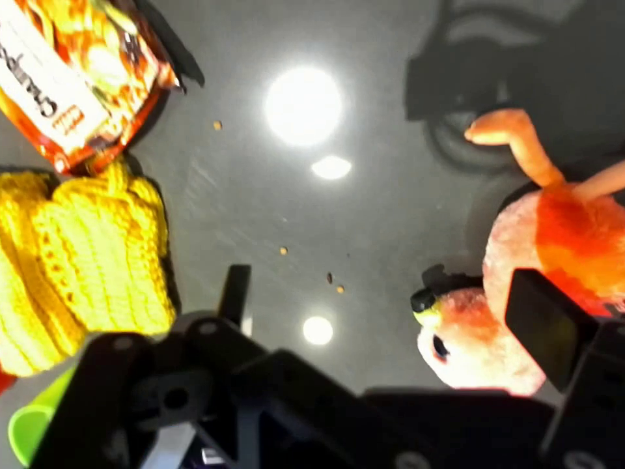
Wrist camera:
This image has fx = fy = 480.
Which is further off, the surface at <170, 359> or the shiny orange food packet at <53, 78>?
The shiny orange food packet at <53, 78>
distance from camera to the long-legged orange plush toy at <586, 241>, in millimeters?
Around 270 millimeters
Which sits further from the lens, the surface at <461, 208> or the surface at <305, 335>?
The surface at <305, 335>
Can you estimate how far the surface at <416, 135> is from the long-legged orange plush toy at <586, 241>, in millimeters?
Around 130 millimeters
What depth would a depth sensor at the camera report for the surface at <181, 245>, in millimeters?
Around 412 millimeters
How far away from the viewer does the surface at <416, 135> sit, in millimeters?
Around 343 millimeters
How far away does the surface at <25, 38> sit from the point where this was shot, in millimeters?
Around 325 millimeters
